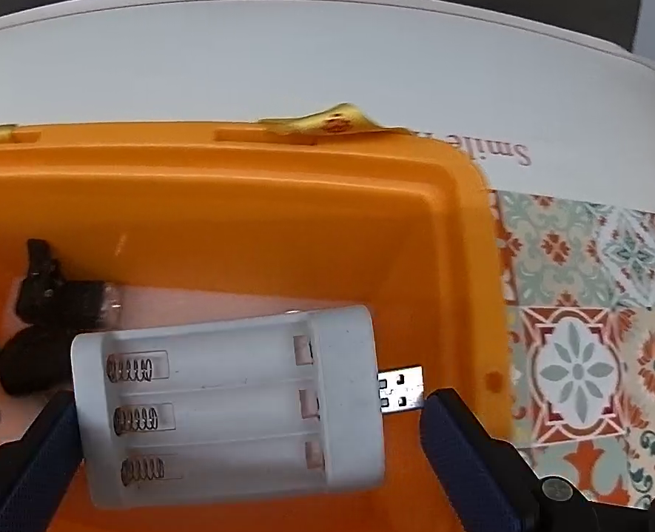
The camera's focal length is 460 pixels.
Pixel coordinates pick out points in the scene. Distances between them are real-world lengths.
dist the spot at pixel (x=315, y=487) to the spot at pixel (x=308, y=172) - 12 centimeters
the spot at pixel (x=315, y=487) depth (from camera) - 10 centimeters
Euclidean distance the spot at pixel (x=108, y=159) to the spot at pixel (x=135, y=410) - 12 centimeters
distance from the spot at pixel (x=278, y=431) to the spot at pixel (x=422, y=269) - 10 centimeters
